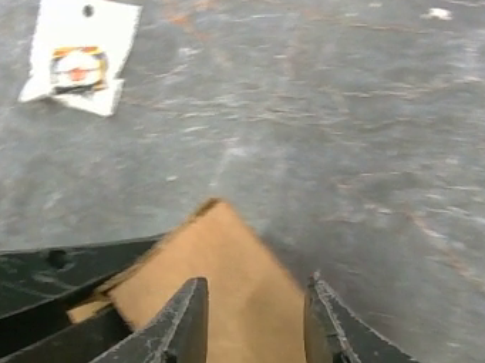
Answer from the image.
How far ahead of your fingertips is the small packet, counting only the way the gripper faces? About 0.189 metres.
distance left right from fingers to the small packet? Left: 0.092 metres.
